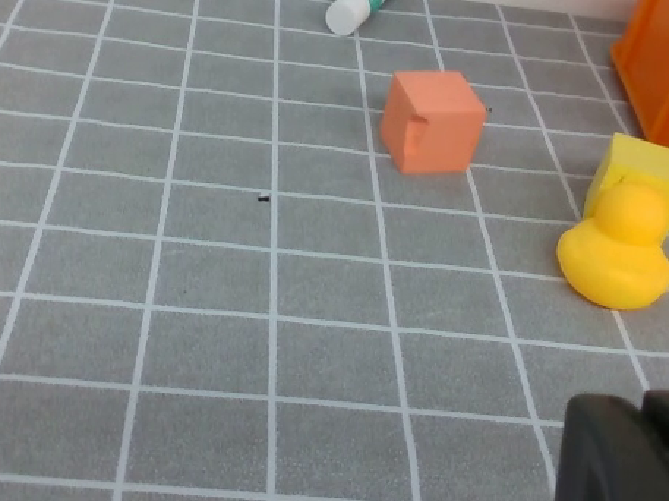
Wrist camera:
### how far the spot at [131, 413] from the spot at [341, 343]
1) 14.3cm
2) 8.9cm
2

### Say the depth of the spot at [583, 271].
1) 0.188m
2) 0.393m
2

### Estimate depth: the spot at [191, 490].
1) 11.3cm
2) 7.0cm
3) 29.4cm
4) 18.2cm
3

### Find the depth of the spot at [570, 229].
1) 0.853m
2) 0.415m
2

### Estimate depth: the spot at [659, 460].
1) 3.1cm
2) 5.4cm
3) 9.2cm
3

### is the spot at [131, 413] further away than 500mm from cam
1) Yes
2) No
2

